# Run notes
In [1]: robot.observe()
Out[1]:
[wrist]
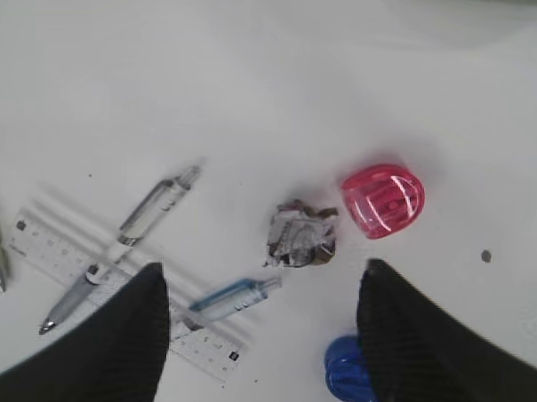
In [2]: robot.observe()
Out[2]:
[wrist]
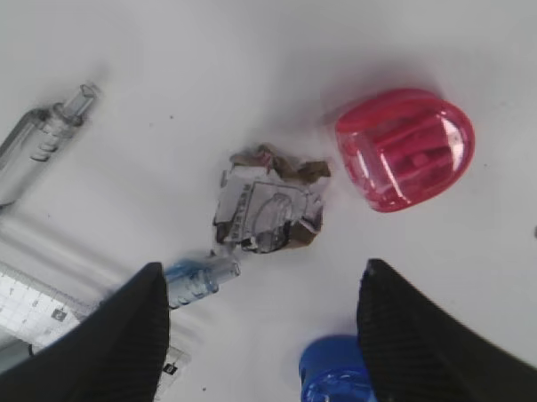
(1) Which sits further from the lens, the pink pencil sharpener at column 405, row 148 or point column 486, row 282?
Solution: Point column 486, row 282.
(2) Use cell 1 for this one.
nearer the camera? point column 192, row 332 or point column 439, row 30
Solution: Point column 439, row 30.
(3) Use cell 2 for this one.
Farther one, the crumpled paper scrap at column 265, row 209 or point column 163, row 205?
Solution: Point column 163, row 205.
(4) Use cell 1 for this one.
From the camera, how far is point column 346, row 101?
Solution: 24.1 cm.
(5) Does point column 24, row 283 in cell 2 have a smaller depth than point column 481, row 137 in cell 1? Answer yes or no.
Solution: Yes.
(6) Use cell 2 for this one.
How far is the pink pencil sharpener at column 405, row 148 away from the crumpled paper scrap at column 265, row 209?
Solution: 5.0 cm.
